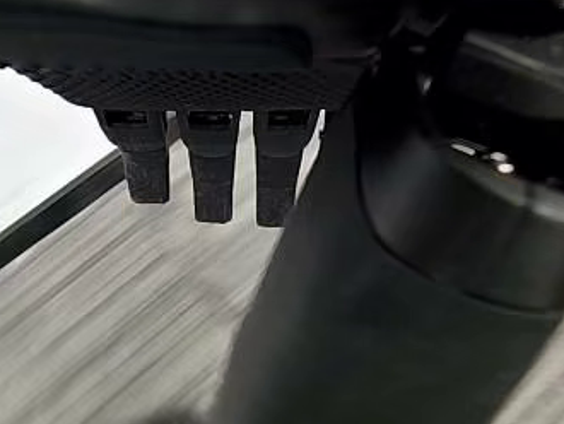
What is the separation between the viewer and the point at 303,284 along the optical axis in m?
0.06

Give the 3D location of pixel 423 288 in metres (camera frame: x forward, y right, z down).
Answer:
(0.052, 0.014, 0.007)

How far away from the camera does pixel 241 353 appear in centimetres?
7.3

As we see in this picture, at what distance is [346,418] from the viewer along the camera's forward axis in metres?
0.06

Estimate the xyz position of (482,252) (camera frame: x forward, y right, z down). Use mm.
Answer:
(50, 18, 4)

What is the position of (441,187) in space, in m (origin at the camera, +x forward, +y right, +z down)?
(0.050, 0.015, -0.002)

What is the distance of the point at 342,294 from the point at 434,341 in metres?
0.01

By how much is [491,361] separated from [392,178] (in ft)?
0.07

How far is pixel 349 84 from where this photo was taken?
0.07 metres

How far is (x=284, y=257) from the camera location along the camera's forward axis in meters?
0.07

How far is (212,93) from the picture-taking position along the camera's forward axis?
68 millimetres

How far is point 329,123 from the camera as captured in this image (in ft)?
0.21

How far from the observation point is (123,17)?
46 mm

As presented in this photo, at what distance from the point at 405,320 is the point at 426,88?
2.3 centimetres

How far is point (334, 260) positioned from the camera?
0.187ft

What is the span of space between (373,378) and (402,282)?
0.044 ft

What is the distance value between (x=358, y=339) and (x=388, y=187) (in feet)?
0.06
